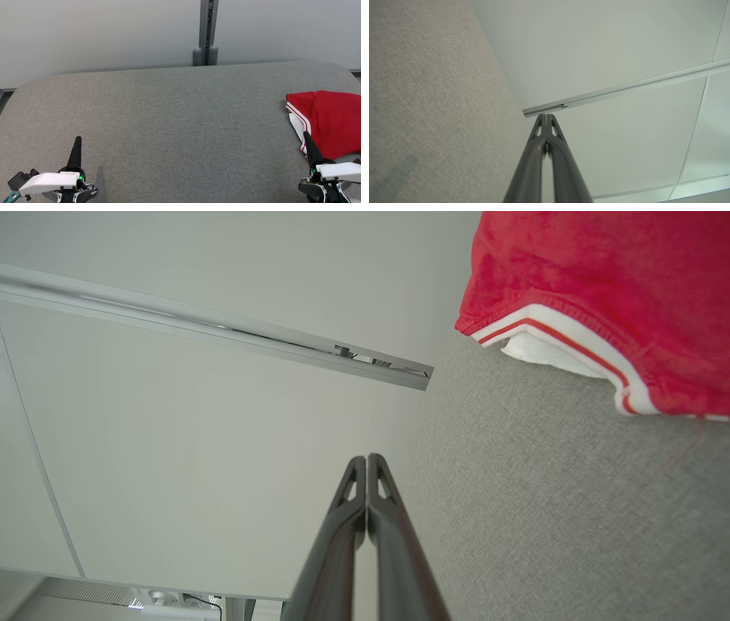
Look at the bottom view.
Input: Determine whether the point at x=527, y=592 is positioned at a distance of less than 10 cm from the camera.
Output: nope
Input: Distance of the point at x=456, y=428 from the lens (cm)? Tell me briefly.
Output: The point at x=456, y=428 lies at roughly 26.8 cm from the camera.
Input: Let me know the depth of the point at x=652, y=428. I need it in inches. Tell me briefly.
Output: The camera sees the point at x=652, y=428 at a depth of 4.6 in.
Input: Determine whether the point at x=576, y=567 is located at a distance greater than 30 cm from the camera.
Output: nope
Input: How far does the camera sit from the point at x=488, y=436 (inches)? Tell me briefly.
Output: The z-distance from the camera to the point at x=488, y=436 is 8.6 in.
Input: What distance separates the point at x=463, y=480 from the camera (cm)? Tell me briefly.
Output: From where the picture was taken, the point at x=463, y=480 is about 23.8 cm away.
